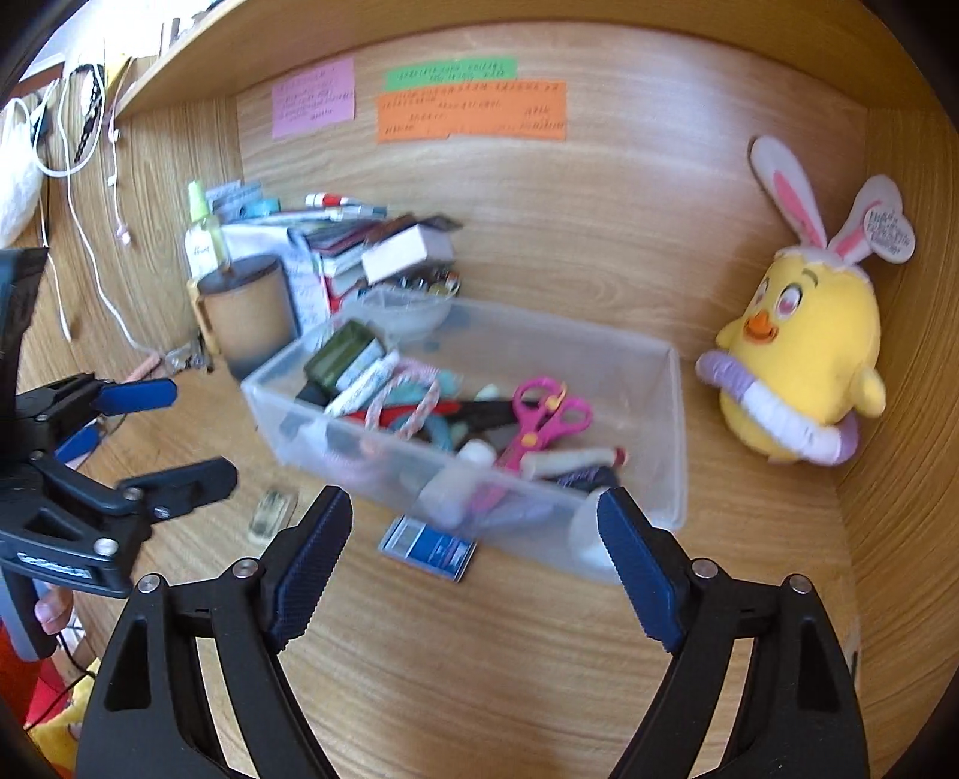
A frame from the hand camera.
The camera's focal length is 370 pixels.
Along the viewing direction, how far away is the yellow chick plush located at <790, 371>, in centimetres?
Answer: 18.4 cm
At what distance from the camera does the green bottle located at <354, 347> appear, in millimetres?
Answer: 248 mm
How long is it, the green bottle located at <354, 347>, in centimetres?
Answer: 5.7 cm
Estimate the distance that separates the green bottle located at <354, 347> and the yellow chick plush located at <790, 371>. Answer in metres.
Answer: 0.308 m
